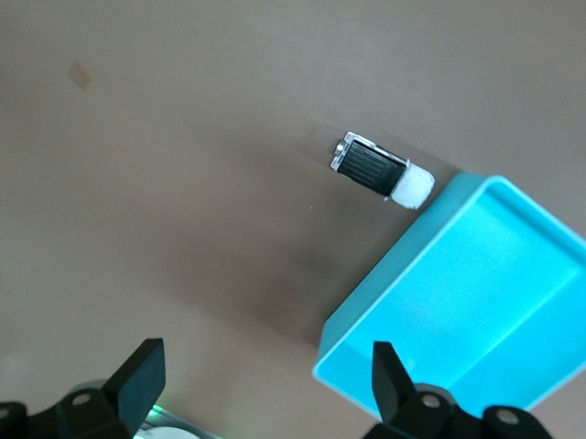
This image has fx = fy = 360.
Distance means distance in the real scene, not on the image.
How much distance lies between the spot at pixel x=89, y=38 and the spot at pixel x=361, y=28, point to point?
around 33.9 centimeters
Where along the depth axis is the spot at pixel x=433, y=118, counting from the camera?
around 42.9 centimeters
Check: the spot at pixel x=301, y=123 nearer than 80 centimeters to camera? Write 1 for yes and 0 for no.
1
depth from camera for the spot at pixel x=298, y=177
around 46.8 centimeters
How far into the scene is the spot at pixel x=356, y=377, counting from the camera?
around 48.0 centimeters
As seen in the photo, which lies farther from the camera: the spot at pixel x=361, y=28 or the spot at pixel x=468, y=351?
the spot at pixel x=468, y=351
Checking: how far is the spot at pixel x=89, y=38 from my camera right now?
around 44.4 centimeters
